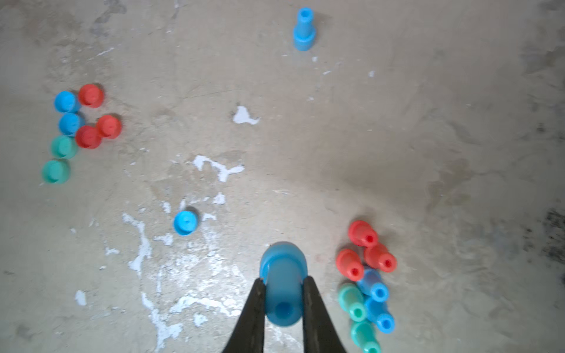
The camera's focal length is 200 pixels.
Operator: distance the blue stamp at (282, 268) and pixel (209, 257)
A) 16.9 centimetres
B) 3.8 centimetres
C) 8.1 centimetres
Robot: A
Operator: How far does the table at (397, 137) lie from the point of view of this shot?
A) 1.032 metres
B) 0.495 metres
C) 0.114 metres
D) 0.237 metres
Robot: D
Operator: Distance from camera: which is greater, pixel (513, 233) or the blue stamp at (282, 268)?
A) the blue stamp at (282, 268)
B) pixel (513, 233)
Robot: B
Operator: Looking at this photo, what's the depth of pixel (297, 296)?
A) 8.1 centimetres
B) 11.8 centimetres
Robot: A
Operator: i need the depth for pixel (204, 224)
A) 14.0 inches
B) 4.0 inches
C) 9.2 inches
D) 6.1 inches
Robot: C
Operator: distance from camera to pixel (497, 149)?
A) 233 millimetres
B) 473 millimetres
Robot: A
